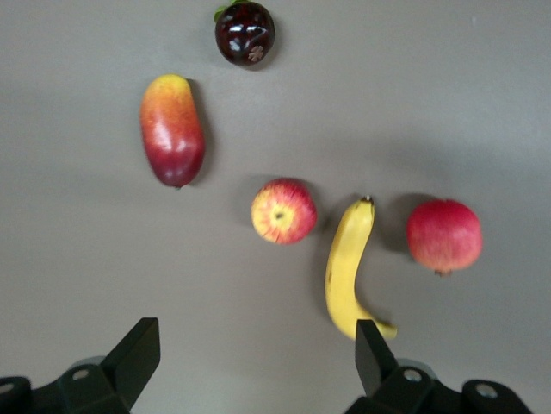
- Is the gripper's horizontal pixel coordinate smaller or larger than the pink-red fruit at (442, 228)'s, when x is measured from the left edge of the camera image? Answer in JSON.
- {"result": "smaller"}
- If a strip of tape covers one side edge of the picture far enough to hide the pink-red fruit at (442, 228) but not the apple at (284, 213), which edge is it on: left or right? Answer in JSON.
- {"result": "right"}
